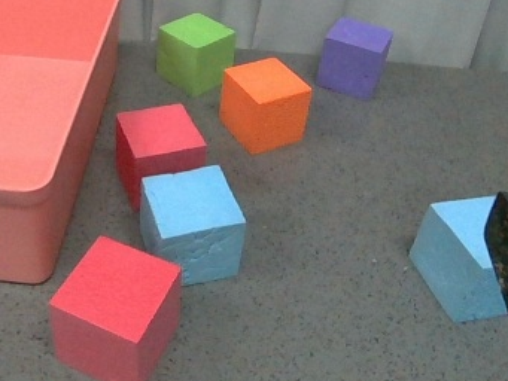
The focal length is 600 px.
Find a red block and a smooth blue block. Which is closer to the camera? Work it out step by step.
Red block: pixel (113, 310), depth: about 33.9 cm
Smooth blue block: pixel (189, 213), depth: about 41.0 cm
Comparison: 33.9 < 41.0
Closer to the camera: red block
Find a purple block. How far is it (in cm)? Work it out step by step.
Location: (355, 45)
Edges: (343, 93), (363, 23)
Apparent span = sqrt((363 - 343)^2 + (93 - 23)^2) = 73 px
Real span: about 7.9 cm
Depth = focal length * real span / apparent span = 600 * 7.9 / 73 = 64.9 cm
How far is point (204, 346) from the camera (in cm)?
39.0
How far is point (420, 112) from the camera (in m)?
0.64
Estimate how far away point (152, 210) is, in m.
0.41
